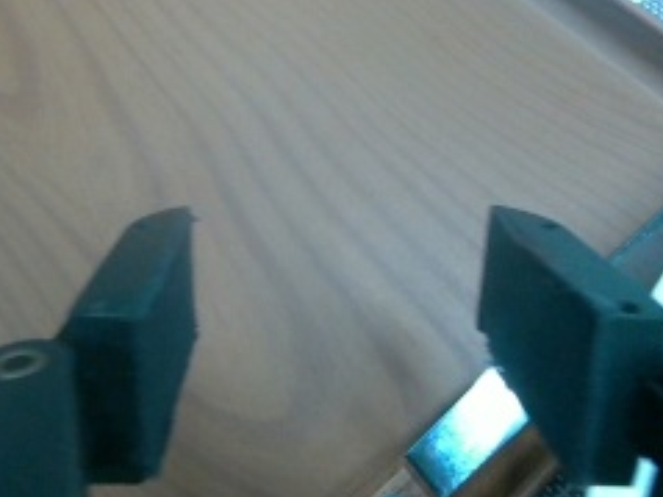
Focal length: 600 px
Is it point [425, 93] or point [503, 403] that's farther from the camera? Point [425, 93].
How far apart are point [589, 123] and point [425, 93] in real space, point to point? In inches, please. Round it. 2 inches.
Tell which is farther away: point [142, 234] or point [206, 181]. Point [206, 181].
dist point [126, 173] to point [142, 234]? In inches, please. Round it. 3 inches.
How long would a straight line from point [503, 403] to point [628, 120] be? In inches, please. Round it. 3 inches.
Need depth of point [126, 173] from the camera. In inches, please. Round it. 6 inches.
Say whether point [628, 120] is located less than 10 inches from the camera that shot this. Yep.
